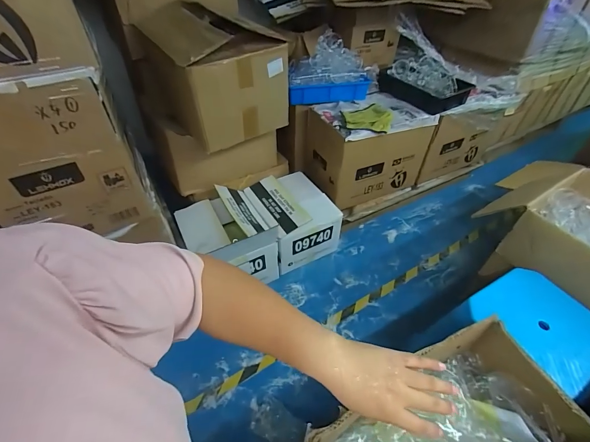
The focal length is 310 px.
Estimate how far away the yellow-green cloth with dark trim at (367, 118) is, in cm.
138.5
